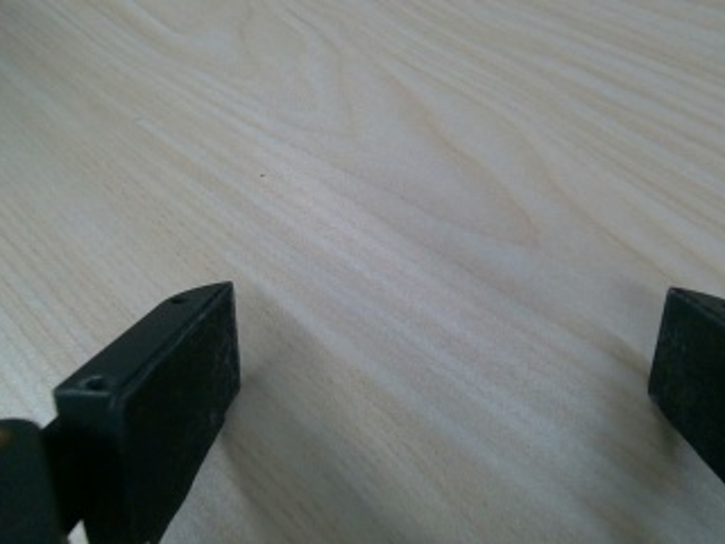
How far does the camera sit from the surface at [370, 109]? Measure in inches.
It's 5.5 in away.

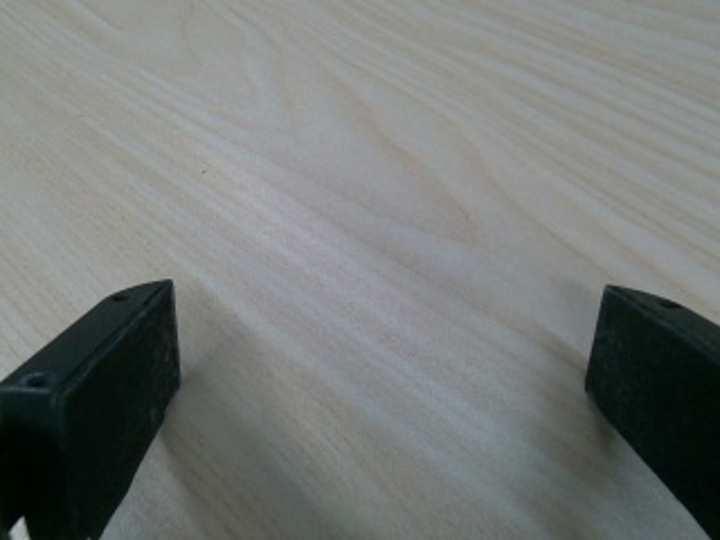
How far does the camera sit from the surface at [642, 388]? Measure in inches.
It's 3.1 in away.

